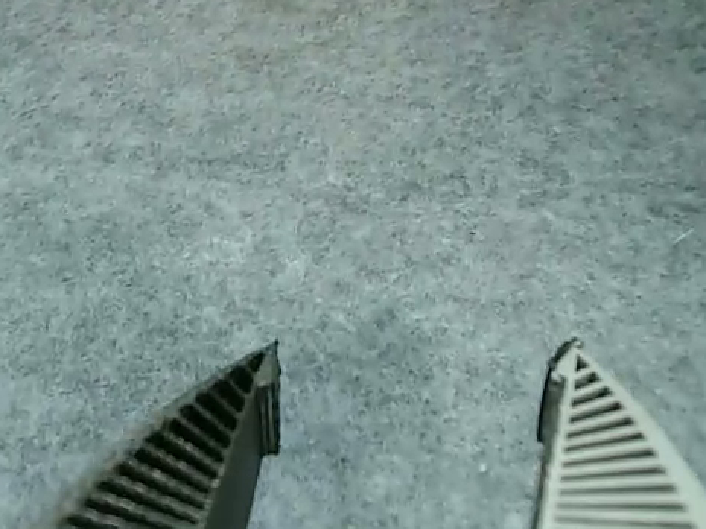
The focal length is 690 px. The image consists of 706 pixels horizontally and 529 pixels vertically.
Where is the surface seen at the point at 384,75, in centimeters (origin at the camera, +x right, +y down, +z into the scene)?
(1.0, -6.3, 23.0)

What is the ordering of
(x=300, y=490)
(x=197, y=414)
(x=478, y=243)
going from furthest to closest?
(x=478, y=243), (x=300, y=490), (x=197, y=414)

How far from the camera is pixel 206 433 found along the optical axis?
106mm

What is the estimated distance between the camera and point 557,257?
18.9 centimetres

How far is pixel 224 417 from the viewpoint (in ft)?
0.36

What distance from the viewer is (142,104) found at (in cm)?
24.0

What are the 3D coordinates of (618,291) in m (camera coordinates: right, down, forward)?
(0.069, 0.007, 0.182)

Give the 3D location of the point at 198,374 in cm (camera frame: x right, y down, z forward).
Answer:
(-4.2, 3.0, 18.7)

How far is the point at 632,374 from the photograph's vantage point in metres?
0.17

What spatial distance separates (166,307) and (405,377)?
73 millimetres

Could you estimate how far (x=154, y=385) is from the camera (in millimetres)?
187

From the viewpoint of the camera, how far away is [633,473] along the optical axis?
0.304ft

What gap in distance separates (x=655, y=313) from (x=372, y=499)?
0.278 feet

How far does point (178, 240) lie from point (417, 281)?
75mm

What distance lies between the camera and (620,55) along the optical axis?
219mm

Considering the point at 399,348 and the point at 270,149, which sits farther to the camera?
the point at 270,149

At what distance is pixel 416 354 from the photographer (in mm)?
181

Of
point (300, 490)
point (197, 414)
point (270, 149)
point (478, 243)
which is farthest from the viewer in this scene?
point (270, 149)

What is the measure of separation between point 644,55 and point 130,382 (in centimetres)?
18.3

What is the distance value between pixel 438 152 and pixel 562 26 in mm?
63

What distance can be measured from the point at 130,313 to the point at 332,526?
0.09m

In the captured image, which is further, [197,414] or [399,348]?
[399,348]

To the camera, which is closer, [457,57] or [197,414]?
[197,414]
